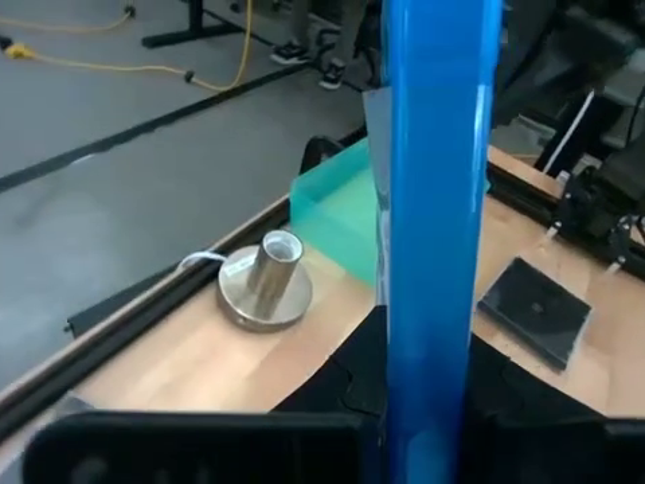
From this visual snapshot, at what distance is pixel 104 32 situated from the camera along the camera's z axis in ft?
8.493

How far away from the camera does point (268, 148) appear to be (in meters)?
2.163

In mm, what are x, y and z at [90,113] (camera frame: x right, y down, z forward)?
(-1043, -580, 2031)

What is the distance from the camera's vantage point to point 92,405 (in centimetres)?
35.8

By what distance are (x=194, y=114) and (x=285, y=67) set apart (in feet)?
2.949

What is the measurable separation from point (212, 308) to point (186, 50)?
2644 mm

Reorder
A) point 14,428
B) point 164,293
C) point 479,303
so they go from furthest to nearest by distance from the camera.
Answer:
1. point 479,303
2. point 164,293
3. point 14,428

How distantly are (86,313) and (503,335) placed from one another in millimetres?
741

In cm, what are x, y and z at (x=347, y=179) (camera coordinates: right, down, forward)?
(3.8, -9.1, 64.0)

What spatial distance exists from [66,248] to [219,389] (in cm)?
135.4

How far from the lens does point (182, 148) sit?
2014 mm

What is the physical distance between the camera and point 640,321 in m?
0.585

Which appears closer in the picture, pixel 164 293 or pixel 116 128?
pixel 164 293

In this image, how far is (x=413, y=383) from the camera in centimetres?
6.5

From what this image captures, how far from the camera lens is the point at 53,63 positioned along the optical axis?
88.34 inches

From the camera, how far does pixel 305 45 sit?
9.844 feet

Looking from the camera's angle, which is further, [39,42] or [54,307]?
[39,42]
